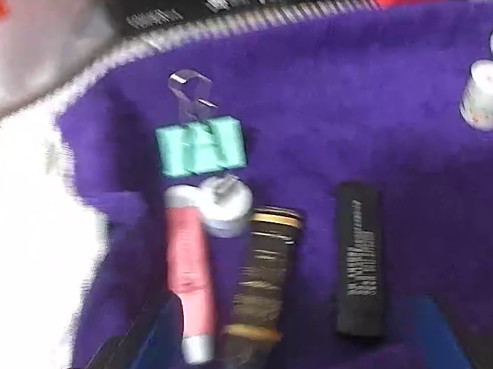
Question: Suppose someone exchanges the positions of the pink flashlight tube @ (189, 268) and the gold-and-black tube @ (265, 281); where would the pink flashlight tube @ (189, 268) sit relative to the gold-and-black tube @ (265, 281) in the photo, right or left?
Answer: right

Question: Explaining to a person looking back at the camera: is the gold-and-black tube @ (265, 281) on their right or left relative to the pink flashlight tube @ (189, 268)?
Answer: left

